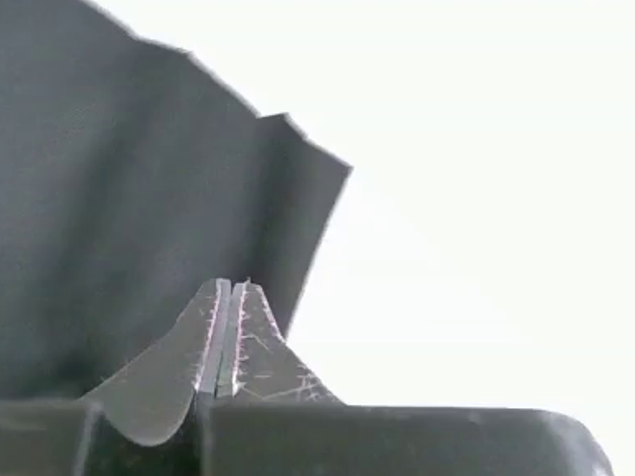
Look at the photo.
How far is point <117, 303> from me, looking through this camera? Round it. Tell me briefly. The z-distance from the camera to point <117, 303> is 0.29 meters.
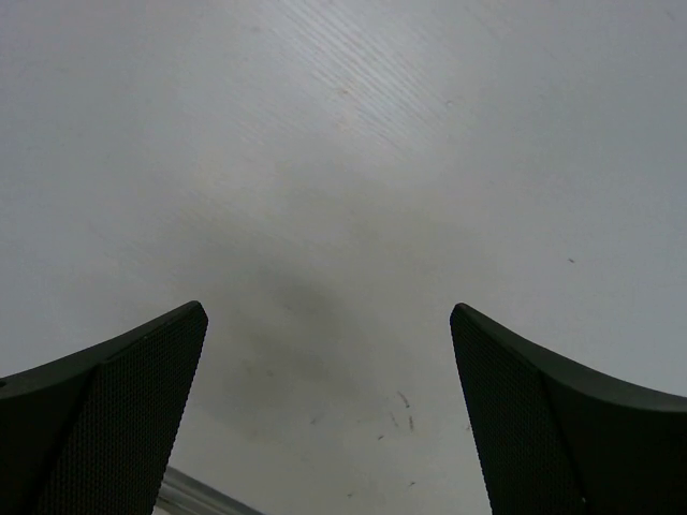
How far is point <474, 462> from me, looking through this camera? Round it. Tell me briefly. The z-distance from the camera to point <474, 462> is 0.34 meters.
